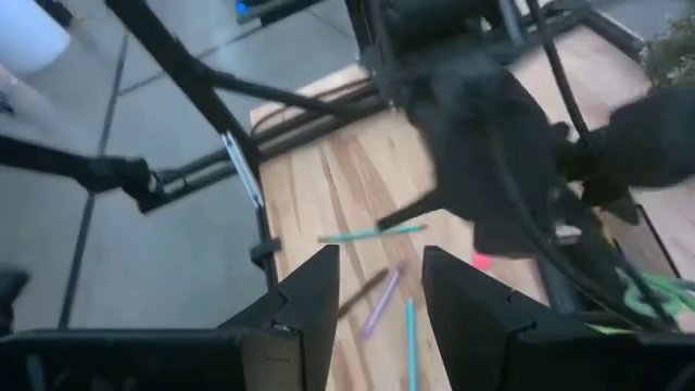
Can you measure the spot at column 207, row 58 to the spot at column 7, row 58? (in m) 2.441 m
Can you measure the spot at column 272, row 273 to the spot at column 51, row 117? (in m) 3.686 m
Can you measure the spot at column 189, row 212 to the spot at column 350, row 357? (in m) 1.733 m
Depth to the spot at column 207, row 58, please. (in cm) 288.5 cm
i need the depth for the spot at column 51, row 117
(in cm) 313.5 cm
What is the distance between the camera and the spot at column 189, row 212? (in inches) 77.7 in
